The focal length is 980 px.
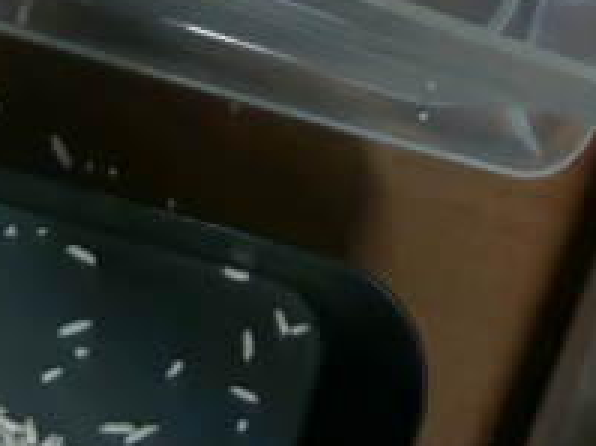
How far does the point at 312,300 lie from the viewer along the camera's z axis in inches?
8.46

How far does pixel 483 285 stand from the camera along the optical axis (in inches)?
8.96

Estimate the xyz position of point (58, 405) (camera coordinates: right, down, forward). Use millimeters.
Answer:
(-47, 37, 207)

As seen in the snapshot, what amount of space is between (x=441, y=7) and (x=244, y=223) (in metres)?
0.063

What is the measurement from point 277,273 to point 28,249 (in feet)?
0.158

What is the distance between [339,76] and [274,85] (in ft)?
0.046

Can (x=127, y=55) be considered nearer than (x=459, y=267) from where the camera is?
Yes

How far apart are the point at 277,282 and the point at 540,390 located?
71 mm

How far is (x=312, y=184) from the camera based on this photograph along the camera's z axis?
0.217 meters

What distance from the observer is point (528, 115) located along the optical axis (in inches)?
8.65

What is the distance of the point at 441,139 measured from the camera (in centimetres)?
21.6

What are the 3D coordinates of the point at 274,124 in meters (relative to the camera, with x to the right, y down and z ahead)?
(-0.004, -0.021, 0.214)

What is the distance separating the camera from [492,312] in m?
0.228

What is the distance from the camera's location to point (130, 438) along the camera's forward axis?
21.0cm

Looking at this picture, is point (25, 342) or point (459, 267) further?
point (459, 267)

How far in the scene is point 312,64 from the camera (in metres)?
0.209

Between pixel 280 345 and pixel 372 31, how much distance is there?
0.112 meters

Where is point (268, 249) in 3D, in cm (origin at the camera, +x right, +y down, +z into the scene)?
(-0.5, 0.6, 20.2)

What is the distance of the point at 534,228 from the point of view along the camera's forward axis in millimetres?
230
